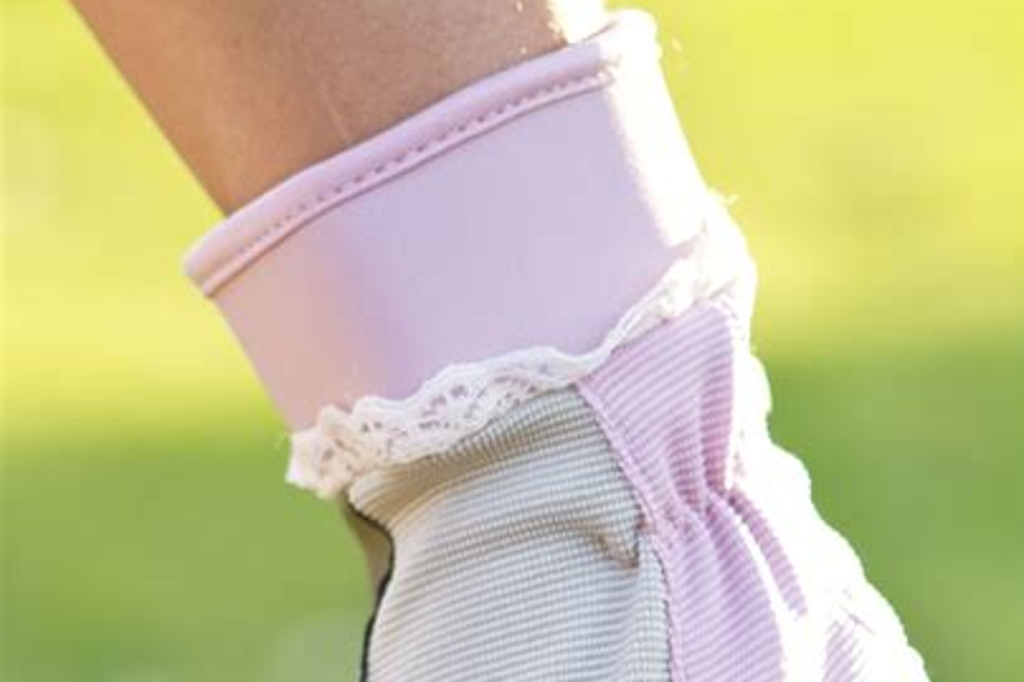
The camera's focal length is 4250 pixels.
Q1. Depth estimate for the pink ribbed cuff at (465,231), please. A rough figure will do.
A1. 0.60 meters.

